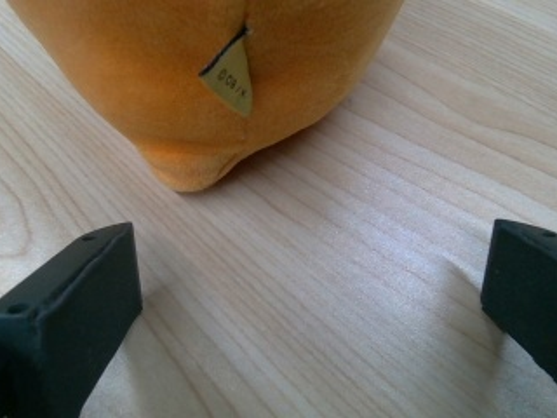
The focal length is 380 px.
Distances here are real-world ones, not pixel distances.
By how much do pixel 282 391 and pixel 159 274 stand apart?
0.04 m

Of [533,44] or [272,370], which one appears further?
[533,44]

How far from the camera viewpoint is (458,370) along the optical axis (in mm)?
93

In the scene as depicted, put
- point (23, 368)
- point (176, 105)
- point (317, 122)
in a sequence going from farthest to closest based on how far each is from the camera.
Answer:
point (317, 122) > point (176, 105) > point (23, 368)

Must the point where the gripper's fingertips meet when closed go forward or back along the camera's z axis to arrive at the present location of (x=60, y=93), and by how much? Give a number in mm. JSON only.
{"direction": "forward", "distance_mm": 23}

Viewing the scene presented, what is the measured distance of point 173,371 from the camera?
9.3 cm

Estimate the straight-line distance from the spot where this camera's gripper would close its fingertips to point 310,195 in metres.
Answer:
0.01

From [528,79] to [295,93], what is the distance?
0.346 feet

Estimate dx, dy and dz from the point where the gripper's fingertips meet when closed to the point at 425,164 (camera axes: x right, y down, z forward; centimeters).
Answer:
(3.9, -2.3, 0.9)

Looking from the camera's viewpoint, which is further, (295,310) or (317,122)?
(317,122)

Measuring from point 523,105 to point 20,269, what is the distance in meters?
0.17

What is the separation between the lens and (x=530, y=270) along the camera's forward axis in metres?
0.07

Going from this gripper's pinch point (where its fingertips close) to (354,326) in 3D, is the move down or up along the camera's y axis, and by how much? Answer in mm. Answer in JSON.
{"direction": "down", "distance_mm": 22}

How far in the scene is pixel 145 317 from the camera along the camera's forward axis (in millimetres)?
99

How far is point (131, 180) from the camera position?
0.12 m

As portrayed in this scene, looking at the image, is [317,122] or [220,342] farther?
[317,122]

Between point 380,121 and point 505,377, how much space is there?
0.08 m

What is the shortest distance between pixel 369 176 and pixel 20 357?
0.10 meters

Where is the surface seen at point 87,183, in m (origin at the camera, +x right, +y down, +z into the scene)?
(-0.060, -0.008, 0.118)

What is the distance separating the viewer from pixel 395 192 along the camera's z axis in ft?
0.38

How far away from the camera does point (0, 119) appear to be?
5.10 inches

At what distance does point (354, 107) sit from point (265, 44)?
0.230 feet

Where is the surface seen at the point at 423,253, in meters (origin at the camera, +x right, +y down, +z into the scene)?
(0.041, 0.013, 0.107)

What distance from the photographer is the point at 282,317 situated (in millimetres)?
99

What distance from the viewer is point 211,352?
0.311 feet

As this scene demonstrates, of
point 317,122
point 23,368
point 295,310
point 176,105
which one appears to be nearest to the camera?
point 23,368

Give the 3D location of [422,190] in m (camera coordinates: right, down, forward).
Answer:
(0.044, -0.006, 0.117)
